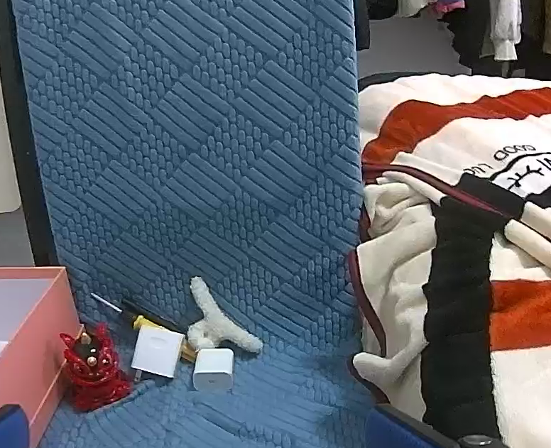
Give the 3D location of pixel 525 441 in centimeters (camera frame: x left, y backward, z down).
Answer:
(-16.3, -28.6, 13.0)

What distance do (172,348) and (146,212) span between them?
157mm

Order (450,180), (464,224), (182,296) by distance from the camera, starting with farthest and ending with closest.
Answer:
(182,296), (450,180), (464,224)

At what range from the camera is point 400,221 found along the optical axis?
56.7 cm

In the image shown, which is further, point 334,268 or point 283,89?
point 334,268

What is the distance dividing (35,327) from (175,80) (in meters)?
0.300

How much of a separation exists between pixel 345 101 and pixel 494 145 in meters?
0.212

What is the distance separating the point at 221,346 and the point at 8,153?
13.82 inches

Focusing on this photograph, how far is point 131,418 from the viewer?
0.525m

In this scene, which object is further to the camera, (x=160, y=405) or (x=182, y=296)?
(x=182, y=296)

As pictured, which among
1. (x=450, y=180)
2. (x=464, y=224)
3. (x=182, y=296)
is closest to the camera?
(x=464, y=224)

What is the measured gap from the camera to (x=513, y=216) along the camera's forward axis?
480 millimetres

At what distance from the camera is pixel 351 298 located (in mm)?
617

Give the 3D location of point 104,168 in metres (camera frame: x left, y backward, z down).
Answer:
(0.188, -0.563, -0.064)

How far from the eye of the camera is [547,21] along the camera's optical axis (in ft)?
4.685

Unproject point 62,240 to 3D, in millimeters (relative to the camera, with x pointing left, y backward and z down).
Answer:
(249, -583, 16)

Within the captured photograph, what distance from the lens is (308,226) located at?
0.591 m

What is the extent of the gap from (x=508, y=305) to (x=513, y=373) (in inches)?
3.01

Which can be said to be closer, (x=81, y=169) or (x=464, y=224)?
(x=464, y=224)

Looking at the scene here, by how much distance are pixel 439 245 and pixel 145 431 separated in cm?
35.3

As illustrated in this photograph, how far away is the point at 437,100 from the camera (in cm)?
75.9

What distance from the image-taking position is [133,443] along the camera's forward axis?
0.491 m

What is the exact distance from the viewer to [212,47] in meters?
0.521
